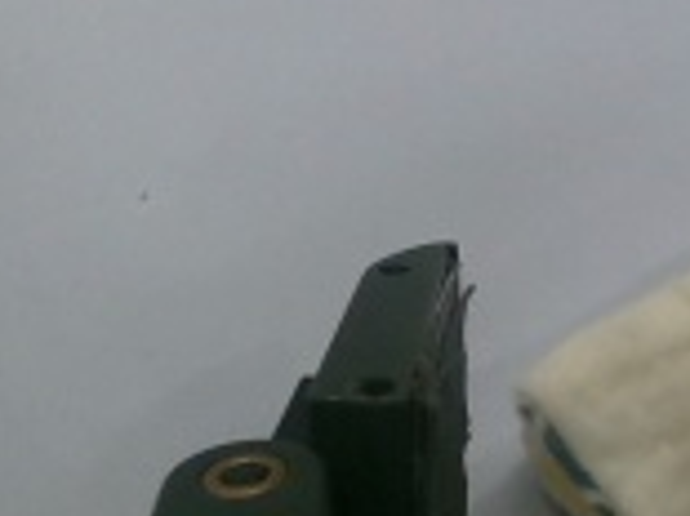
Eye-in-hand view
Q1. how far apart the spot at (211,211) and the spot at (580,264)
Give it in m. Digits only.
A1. 0.058

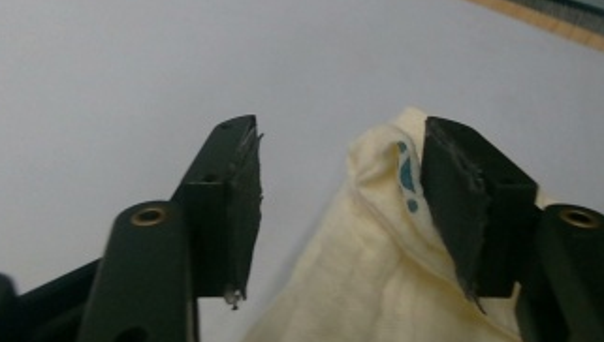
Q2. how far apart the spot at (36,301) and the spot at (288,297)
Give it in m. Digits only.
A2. 0.084

